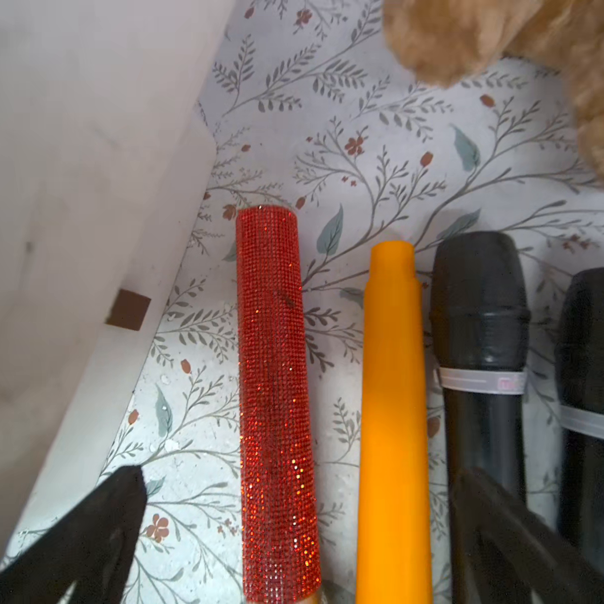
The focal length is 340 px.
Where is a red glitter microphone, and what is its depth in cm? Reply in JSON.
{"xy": [282, 558], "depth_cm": 16.3}
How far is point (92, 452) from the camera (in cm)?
21.8
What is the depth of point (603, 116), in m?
0.133
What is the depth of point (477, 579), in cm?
8.9
